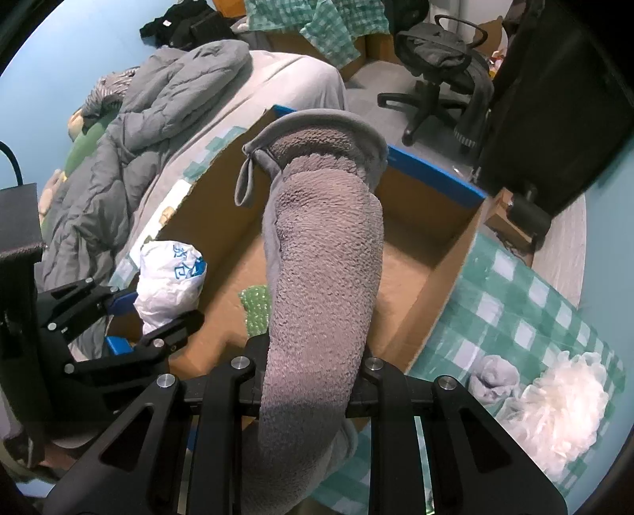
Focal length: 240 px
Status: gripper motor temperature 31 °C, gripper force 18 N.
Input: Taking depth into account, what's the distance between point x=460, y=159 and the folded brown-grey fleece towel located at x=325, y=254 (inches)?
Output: approx. 53.1 inches
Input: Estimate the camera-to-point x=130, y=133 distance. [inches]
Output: approx. 24.5 inches
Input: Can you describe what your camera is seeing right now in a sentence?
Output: Black gripper arms are around a rolled or folded grey fleecy cloth above a cardboard box, with a bed, a green checked cloth and an office chair around it.
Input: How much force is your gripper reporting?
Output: My gripper is reporting a force of 18 N.
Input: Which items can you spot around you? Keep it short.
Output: Grey fleecy cloth, cardboard box, white plastic bag, grey quilt, green checked cloth, office chair.
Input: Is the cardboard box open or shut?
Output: The cardboard box is open at the top.
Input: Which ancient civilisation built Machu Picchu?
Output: Machu Picchu was built by the Inca in the 15th century, so it is not truly ancient.
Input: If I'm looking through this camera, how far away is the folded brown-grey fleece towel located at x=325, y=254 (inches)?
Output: approx. 2.5 inches
